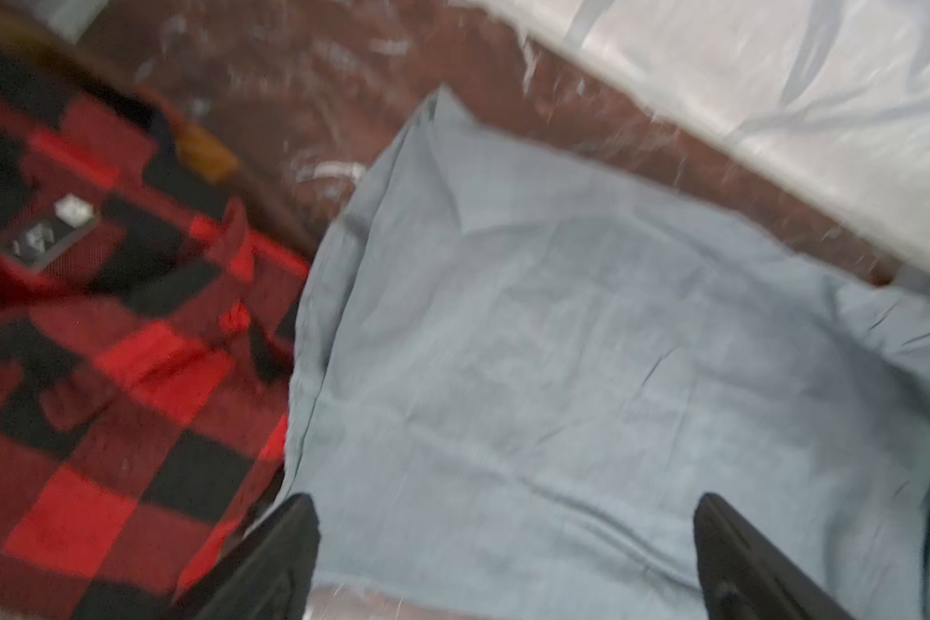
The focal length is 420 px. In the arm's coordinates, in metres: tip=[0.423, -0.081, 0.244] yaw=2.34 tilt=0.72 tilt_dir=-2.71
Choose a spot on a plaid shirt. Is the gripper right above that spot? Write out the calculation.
Plaid shirt: at (96, 375)
Spot straight below the gripper: (413, 420)
Error right in the image: about -0.163 m
Error up in the image: about 0.031 m
Image right, in the arm's axes = (cos(yaw), sin(yaw)) = (cos(2.34), sin(2.34)) = (-0.696, 0.718)
Image up, in the arm's axes = (-sin(yaw), cos(yaw)) = (-0.718, -0.696)
Move = error right * image right + error up * image up = -0.163 * (-0.696, 0.718) + 0.031 * (-0.718, -0.696) = (0.091, -0.139) m
Goal = tip + move = (0.423, -0.081) + (0.091, -0.139) = (0.514, -0.220) m
Length of the move = sqrt(0.091^2 + (-0.139)^2) = 0.166 m
Lined up (within 0.02 m)? 0.166 >= 0.02, so no
